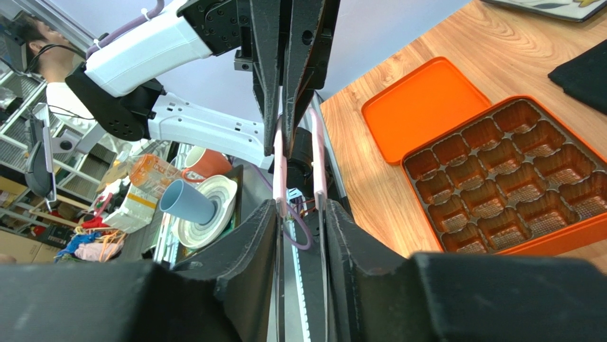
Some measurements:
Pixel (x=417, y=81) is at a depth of 60 cm.
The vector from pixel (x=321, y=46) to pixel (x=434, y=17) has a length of 59 cm.
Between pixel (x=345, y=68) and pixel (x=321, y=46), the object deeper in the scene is pixel (x=345, y=68).
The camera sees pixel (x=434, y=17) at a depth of 68 cm.
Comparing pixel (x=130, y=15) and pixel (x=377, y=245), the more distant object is pixel (x=130, y=15).
